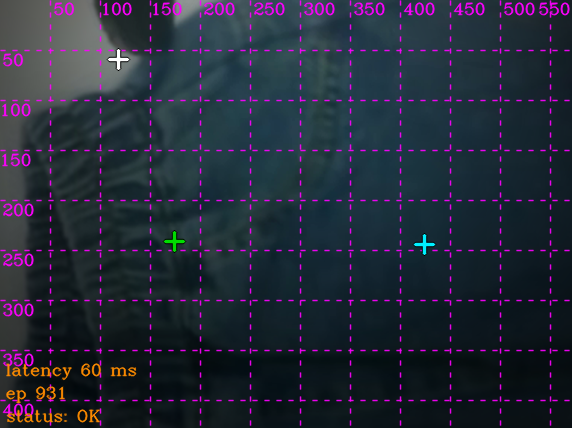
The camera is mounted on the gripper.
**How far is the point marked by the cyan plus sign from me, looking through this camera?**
~15.3 inches

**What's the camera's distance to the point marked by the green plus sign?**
~14.3 inches

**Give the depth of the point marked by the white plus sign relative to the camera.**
~14.0 inches

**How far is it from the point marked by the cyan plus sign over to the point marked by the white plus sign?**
~5.7 inches

